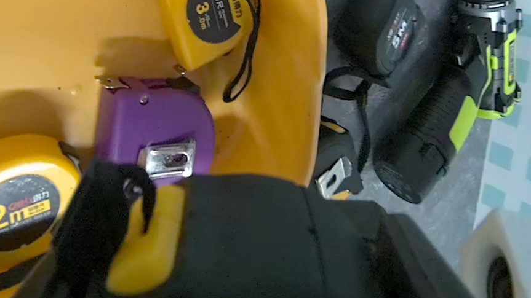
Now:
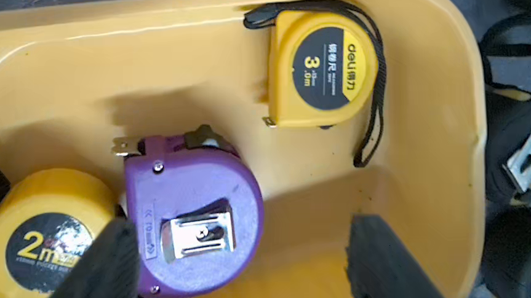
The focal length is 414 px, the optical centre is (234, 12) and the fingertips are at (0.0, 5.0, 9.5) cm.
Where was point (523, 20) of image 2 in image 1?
[351, 72]
